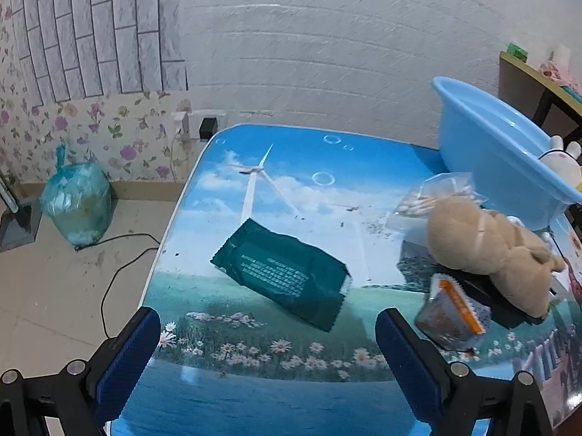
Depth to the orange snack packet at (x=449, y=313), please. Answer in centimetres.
Depth: 12.6 cm.

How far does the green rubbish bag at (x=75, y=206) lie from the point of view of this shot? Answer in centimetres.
73.9 cm from the camera.

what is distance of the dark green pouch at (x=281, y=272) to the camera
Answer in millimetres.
I'd estimate 169 mm.

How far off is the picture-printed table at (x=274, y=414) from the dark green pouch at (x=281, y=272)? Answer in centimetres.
Approximately 8.6 cm.

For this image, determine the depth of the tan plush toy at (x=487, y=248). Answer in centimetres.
Estimated at 11.8 cm.

